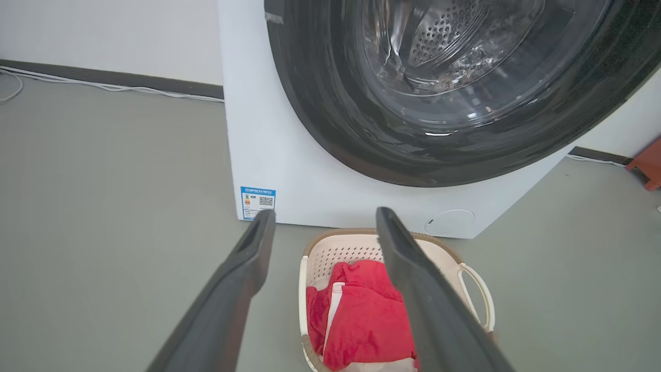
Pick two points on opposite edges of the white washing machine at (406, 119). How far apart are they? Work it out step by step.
Real size ~ 53.2 cm
Opposite edges: (226, 119), (602, 119)
Size in pixels = 602 - 226 = 376 px
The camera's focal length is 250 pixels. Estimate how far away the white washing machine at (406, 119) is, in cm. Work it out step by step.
Distance from the camera = focal length * real size / size in pixels = 250 * 53.2 / 376 = 35.4 cm
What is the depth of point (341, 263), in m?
0.481
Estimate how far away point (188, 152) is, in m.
0.691
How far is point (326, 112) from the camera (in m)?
0.347
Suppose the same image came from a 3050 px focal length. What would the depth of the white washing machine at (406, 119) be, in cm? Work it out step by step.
Distance from the camera = focal length * real size / size in pixels = 3050 * 53.2 / 376 = 431.5 cm
